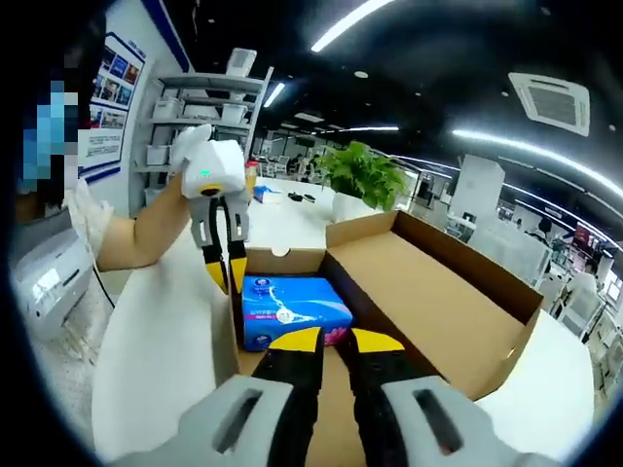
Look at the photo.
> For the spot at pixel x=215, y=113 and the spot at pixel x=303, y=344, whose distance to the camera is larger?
The more distant is the spot at pixel x=215, y=113.
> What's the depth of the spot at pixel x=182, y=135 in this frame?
It's about 14.7 cm away.
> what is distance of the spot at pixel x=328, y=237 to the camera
33.1 cm, roughly.
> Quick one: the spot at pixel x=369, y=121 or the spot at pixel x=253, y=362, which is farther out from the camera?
The spot at pixel x=369, y=121 is further.
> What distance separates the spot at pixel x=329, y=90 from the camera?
Somewhere near 345.3 cm.
